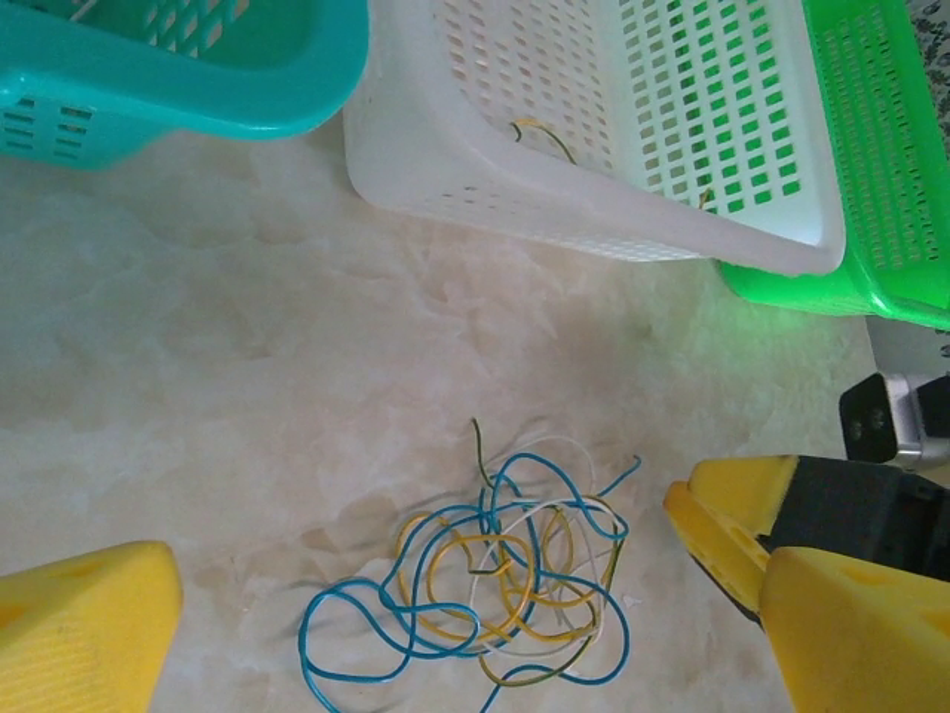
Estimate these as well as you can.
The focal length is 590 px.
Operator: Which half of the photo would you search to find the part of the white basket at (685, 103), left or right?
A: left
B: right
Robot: B: right
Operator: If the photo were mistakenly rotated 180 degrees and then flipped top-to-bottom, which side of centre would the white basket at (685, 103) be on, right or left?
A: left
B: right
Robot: A: left
